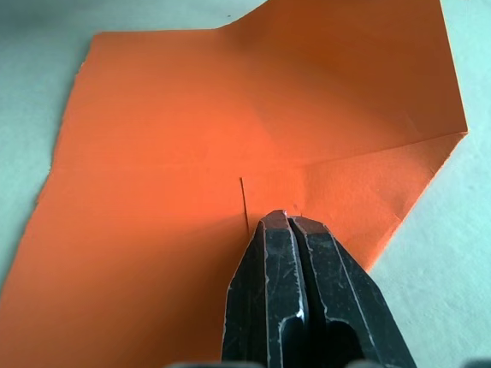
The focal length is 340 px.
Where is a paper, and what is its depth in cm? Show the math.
Location: (139, 206)
Edge pixels: (22, 239), (464, 120)
Size in pixels = √((464 - 22)² + (239 - 120)²) = 458 px
True size ≈ 16.2 cm
Distance = focal length × true size / size in pixels = 340 × 16.2 / 458 = 12.0 cm
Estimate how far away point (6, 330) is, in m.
0.096
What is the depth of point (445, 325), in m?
0.094
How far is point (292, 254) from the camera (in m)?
0.072
